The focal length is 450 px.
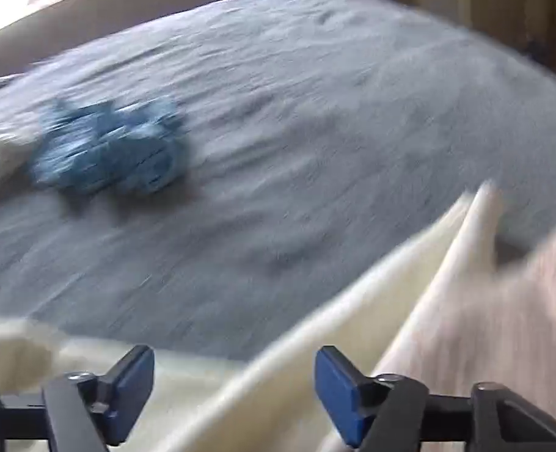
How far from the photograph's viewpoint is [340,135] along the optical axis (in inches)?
17.25

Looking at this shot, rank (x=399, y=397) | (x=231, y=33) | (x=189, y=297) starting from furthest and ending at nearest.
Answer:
1. (x=231, y=33)
2. (x=189, y=297)
3. (x=399, y=397)

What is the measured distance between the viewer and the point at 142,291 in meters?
0.33

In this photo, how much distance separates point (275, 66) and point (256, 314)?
1.438 ft

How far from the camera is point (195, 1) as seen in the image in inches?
66.70

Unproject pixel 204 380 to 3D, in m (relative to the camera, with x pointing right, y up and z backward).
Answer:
(-0.043, -0.093, -0.258)

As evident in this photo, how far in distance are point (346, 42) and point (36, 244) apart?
52.7cm

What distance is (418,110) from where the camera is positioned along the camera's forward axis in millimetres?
457

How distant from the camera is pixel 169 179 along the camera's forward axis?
1.396 feet

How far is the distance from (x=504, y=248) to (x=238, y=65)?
20.00 inches

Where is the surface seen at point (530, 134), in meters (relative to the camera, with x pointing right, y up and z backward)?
(0.253, 0.094, -0.396)

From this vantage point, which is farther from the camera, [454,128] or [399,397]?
[454,128]

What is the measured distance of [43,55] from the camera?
1627 mm

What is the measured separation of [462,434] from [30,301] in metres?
0.36

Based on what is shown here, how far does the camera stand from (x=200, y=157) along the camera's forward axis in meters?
0.46

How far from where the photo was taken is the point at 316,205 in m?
0.37

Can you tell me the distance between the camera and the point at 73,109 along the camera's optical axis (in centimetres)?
61.2

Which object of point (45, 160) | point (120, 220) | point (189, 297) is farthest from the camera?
point (45, 160)

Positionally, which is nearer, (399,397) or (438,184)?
(399,397)

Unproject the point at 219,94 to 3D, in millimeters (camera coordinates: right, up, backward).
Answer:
(-76, 176, -583)

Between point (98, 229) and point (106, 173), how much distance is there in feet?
0.21

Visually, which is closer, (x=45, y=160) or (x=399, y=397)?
(x=399, y=397)

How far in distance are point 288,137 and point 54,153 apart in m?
0.30
